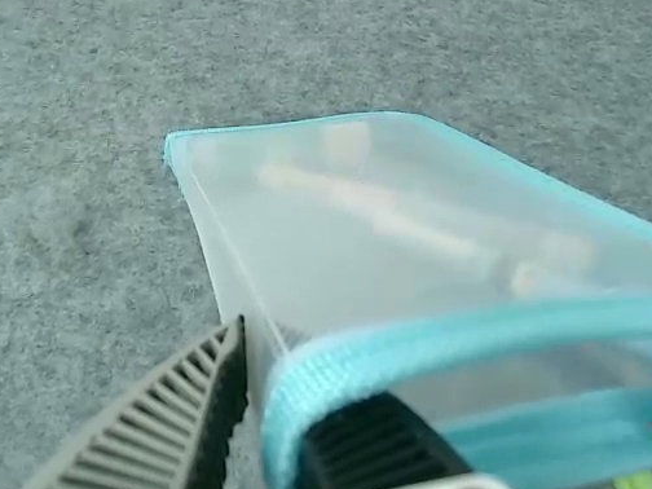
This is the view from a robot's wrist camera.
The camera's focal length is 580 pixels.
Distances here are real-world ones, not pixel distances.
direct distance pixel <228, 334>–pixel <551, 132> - 0.240 m
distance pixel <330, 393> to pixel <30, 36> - 0.325 m
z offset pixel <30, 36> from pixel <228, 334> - 0.205 m
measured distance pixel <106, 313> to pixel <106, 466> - 0.165 m
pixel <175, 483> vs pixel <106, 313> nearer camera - pixel <175, 483>
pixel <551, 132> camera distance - 0.307 m
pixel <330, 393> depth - 0.095 m
